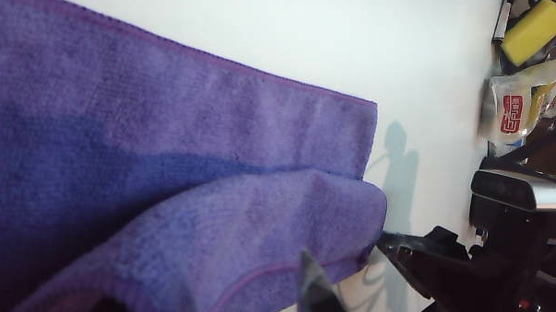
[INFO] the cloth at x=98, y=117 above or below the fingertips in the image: above
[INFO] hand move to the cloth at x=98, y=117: left: 5 cm, up: 0 cm, forward: 6 cm
